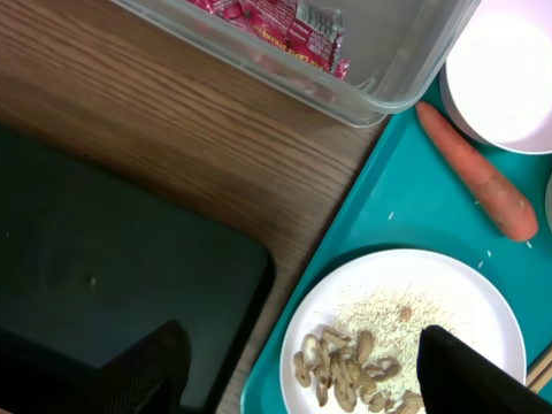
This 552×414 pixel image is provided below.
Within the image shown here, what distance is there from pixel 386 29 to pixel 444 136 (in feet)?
0.308

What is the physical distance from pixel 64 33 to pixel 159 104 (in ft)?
0.298

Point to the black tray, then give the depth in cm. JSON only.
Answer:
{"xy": [63, 230], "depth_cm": 30.5}

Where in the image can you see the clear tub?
[408,69]

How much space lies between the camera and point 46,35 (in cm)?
30.4

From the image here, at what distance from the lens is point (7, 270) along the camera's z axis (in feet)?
1.019

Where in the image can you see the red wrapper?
[270, 14]

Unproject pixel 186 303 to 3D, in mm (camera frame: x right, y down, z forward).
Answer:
(-70, 76, 301)

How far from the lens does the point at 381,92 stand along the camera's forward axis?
279 millimetres

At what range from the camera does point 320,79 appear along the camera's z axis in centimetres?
19.0

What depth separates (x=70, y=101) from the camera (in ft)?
1.002

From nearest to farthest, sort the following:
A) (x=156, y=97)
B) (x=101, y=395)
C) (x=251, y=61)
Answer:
(x=101, y=395), (x=251, y=61), (x=156, y=97)

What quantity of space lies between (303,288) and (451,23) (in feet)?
0.656

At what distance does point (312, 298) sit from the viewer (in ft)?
0.928

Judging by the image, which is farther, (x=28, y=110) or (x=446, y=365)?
(x=28, y=110)

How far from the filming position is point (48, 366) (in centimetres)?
31.2

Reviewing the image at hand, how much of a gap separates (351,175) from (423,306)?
0.117m

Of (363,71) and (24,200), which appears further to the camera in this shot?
(24,200)

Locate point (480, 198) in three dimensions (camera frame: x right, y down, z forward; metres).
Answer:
(0.151, -0.006, 0.264)

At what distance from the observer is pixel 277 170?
29.6 cm
